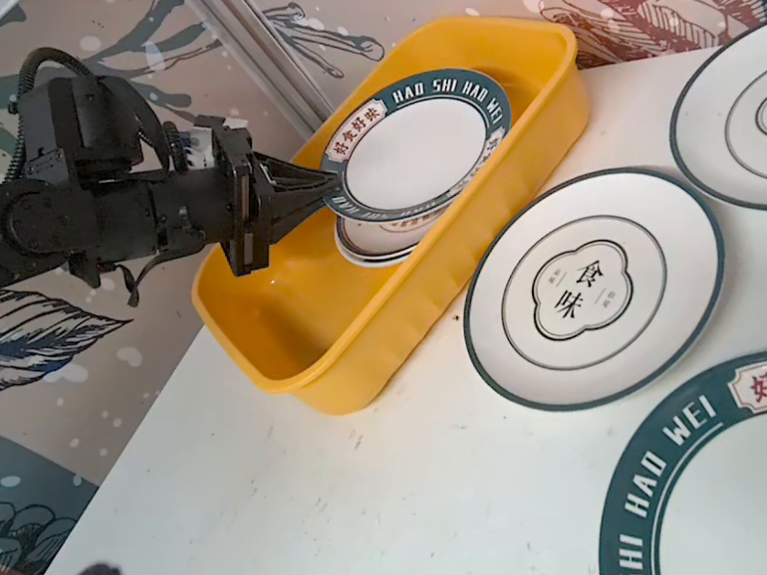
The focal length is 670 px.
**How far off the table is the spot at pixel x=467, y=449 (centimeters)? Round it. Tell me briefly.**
Its height is 0cm.

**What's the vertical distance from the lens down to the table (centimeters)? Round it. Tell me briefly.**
It's 35cm up.

